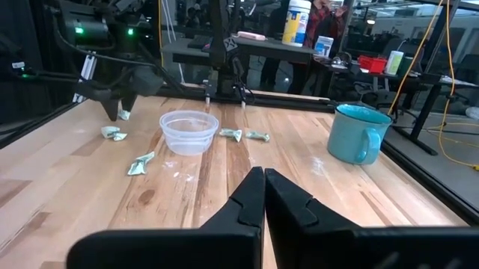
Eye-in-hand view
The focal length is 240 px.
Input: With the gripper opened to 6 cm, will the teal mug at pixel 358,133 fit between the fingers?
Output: No
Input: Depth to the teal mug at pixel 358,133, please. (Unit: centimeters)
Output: The teal mug at pixel 358,133 sits about 45.6 cm away.
